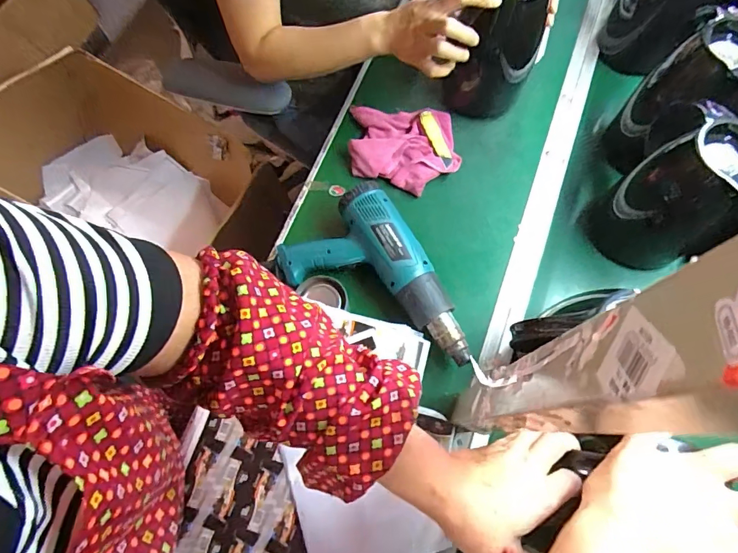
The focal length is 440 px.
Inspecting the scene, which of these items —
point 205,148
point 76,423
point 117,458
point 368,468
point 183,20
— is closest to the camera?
point 76,423

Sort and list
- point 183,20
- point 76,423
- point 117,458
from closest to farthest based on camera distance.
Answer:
point 76,423 < point 117,458 < point 183,20

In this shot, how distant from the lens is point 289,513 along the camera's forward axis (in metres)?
0.53

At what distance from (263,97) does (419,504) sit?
68.7 cm

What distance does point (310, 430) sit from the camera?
1.028 feet

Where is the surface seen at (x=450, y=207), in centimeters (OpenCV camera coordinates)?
(12.6, -10.7, 67.9)

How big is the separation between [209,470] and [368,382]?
337 millimetres

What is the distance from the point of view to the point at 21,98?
1.23 meters

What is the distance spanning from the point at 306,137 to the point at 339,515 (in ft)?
2.44

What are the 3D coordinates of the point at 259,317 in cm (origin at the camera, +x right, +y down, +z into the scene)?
(-7.4, 2.8, 29.5)

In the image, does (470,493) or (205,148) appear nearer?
(470,493)

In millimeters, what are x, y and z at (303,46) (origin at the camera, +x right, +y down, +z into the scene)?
(-100, -350, 669)

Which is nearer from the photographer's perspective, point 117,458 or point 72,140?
point 117,458

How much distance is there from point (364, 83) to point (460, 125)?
194 mm

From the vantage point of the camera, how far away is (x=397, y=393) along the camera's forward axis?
0.32 meters

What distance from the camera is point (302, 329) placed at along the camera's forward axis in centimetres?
31.3

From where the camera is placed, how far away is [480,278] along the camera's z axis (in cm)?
67.8

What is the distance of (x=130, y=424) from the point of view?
0.882 feet

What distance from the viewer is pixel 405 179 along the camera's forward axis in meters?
0.68

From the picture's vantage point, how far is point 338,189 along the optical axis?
27.38 inches

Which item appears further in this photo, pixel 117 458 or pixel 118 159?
pixel 118 159

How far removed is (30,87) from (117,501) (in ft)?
4.54

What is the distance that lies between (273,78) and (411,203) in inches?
12.36
